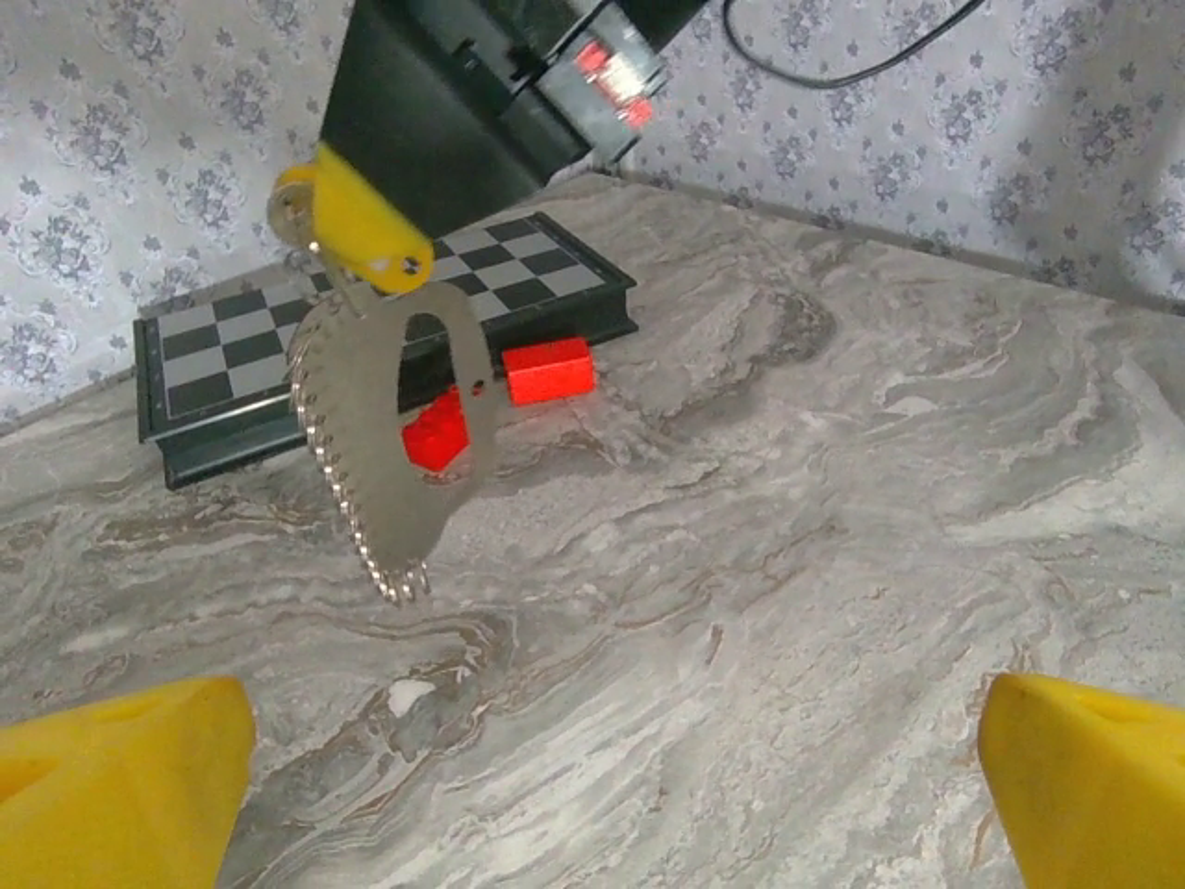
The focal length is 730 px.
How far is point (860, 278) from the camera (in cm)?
62.8
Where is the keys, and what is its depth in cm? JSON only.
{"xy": [389, 454], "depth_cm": 25.4}
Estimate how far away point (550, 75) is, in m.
0.151
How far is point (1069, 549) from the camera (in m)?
0.383
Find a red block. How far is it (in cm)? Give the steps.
Location: (548, 371)
Edges: (508, 379), (593, 363)
Apparent span = sqrt((593 - 508)^2 + (379 - 363)^2) = 86 px
True span: about 6.0 cm
Depth = focal length * true span / apparent span = 730 * 6.0 / 86 = 50.9 cm
